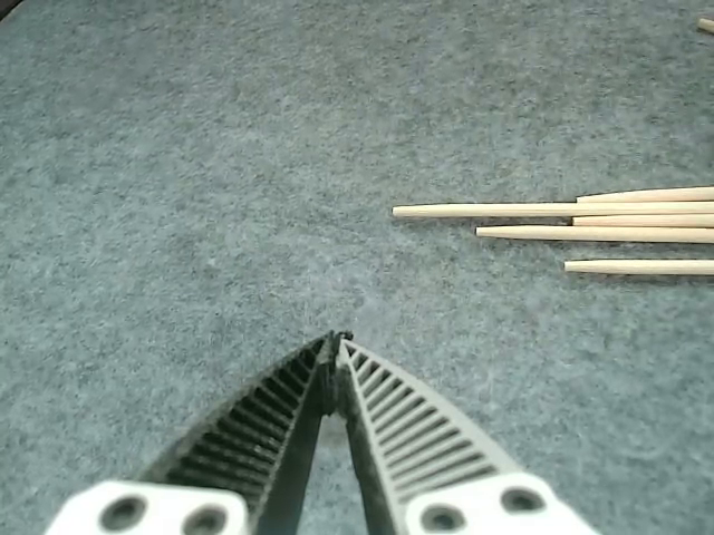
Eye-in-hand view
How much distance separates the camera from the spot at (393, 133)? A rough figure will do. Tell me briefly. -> From the viewpoint of this photo, the spot at (393, 133) is 26 centimeters away.
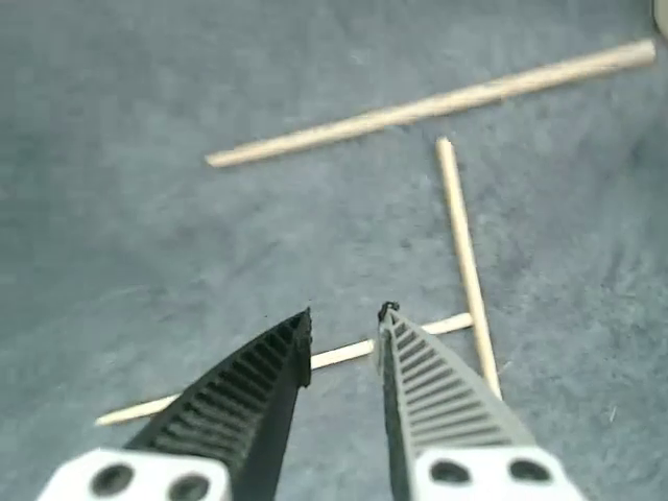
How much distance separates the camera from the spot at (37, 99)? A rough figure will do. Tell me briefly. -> From the viewpoint of this photo, the spot at (37, 99) is 22 centimeters away.
